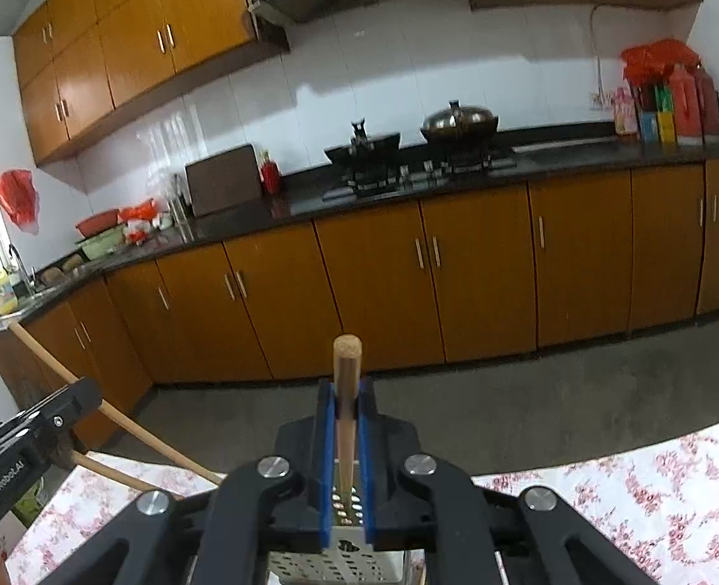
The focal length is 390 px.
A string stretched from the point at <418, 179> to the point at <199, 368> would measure 4.3 feet.
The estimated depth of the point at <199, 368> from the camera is 5.7 feet.
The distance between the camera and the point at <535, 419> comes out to 3.9 feet.
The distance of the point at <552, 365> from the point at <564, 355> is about 0.3 feet.
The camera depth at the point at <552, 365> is 4.6 feet.
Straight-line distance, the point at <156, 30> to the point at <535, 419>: 7.1 feet.
